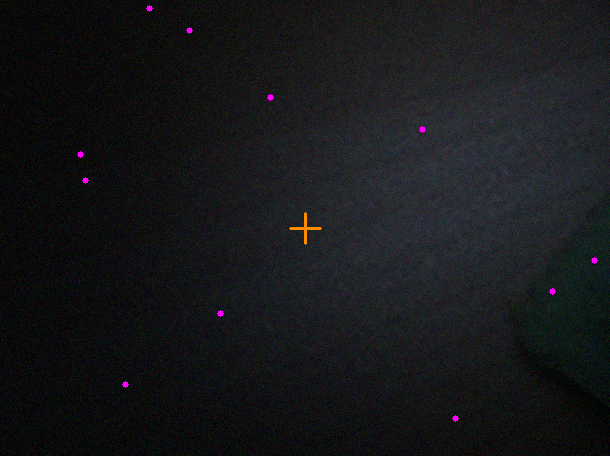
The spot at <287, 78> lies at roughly 4.2 inches from the camera.
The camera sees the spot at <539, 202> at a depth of 4.2 inches.
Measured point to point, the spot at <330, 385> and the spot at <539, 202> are 1.2 inches apart.
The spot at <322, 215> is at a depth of 4.0 inches.
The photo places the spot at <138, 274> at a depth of 3.9 inches.
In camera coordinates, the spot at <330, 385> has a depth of 3.8 inches.
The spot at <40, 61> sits 4.2 inches from the camera.
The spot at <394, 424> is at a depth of 3.8 inches.
